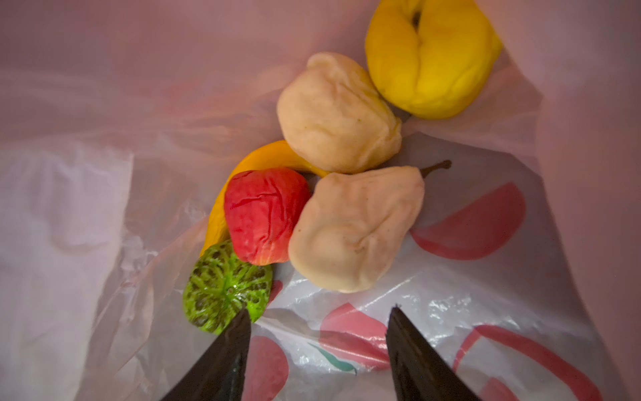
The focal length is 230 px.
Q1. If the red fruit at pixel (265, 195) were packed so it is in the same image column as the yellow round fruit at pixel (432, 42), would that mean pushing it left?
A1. no

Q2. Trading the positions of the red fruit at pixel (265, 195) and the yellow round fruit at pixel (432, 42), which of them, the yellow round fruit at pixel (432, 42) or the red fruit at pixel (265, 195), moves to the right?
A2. the red fruit

